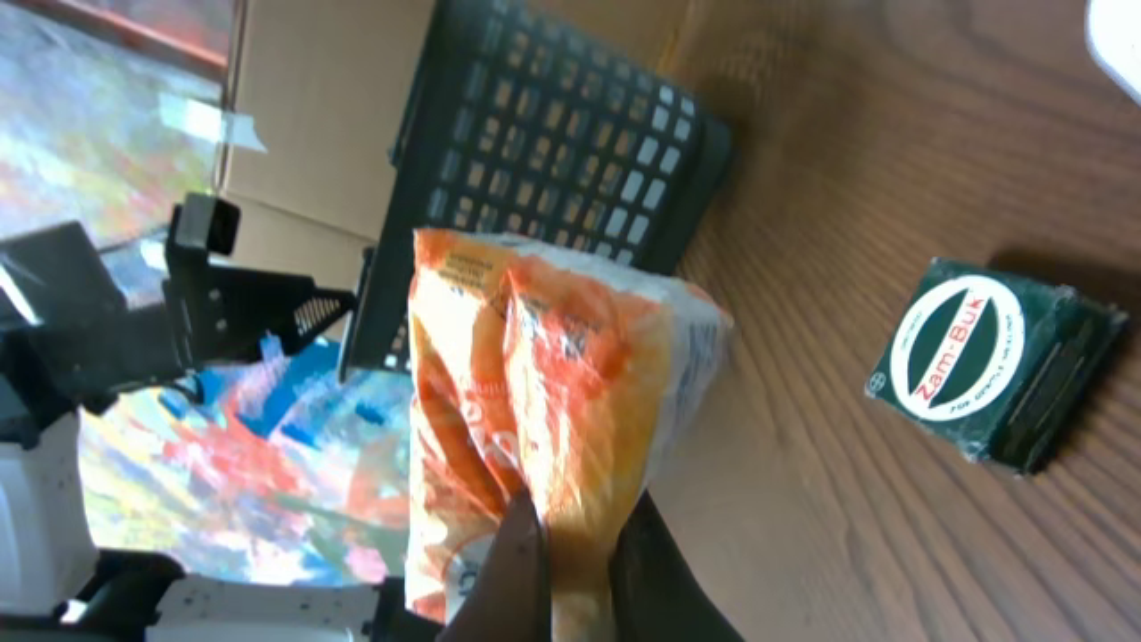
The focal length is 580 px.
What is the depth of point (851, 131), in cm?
35.9
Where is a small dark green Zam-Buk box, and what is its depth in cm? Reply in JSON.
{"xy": [1001, 345], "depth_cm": 19.4}
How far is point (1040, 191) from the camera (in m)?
0.23
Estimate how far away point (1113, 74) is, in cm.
21.3
